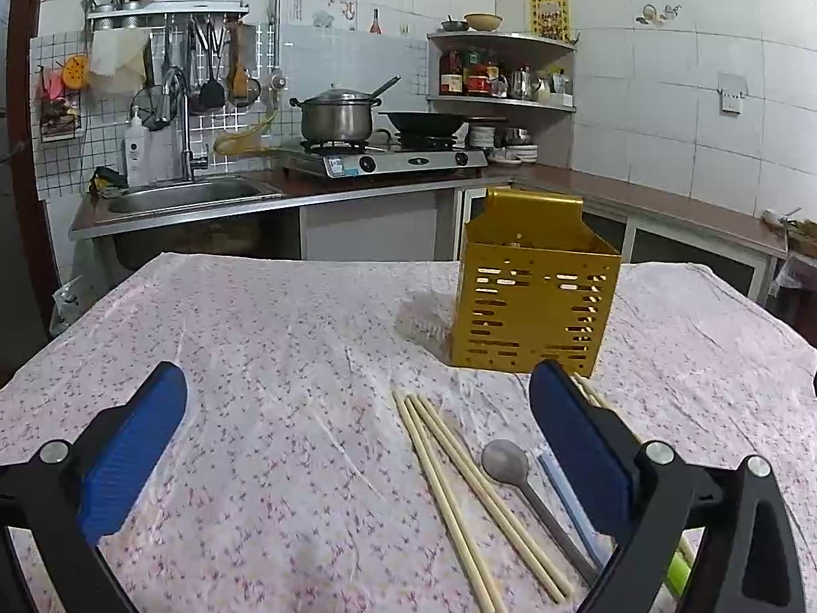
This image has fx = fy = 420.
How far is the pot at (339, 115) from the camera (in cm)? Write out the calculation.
True size ≈ 18.0 cm
Edges: (344, 89), (355, 142)
Apparent size = sqrt((355 - 344)^2 + (142 - 89)^2) = 54 px
Depth = focal length * true size / apparent size = 420 * 18.0 / 54 = 140.0 cm
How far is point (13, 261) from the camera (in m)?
1.182
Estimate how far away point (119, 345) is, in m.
0.392
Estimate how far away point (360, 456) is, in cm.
28.2
